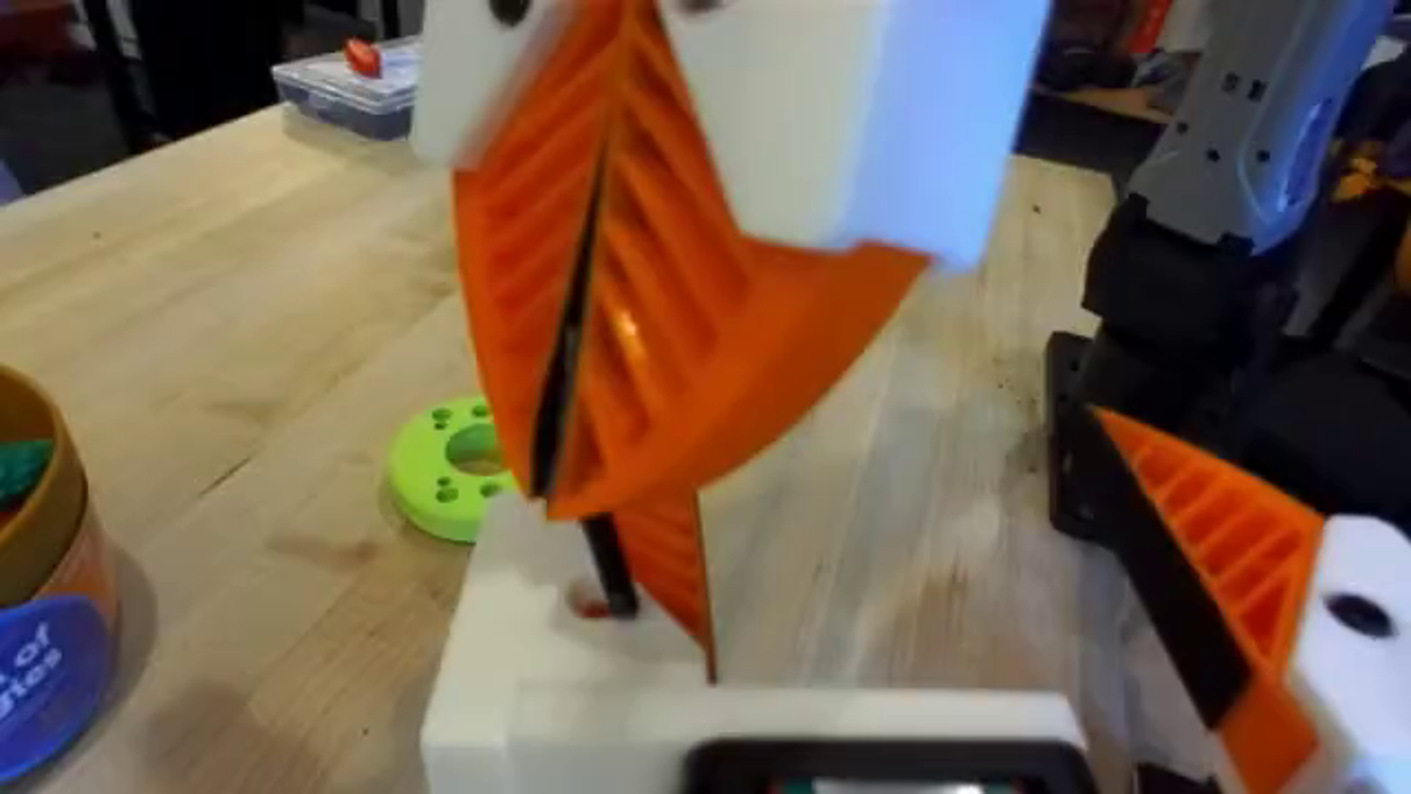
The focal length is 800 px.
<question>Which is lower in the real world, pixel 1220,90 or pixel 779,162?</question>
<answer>It's pixel 1220,90.</answer>
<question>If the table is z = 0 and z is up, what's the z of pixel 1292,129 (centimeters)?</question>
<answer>Its height is 19.8 centimeters.</answer>
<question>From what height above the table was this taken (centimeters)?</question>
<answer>It's 28.3 centimeters up.</answer>
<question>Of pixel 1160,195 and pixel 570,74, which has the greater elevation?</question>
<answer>Pixel 570,74 is higher.</answer>
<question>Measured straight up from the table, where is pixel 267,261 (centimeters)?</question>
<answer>It's 0.0 centimeters up.</answer>
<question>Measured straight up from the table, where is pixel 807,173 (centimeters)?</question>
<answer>It's 25.6 centimeters up.</answer>
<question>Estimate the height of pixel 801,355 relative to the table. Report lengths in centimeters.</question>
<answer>It's 23.6 centimeters up.</answer>
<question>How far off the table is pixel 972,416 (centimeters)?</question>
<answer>It's 0.0 centimeters up.</answer>
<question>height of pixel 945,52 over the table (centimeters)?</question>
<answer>It's 26.6 centimeters up.</answer>
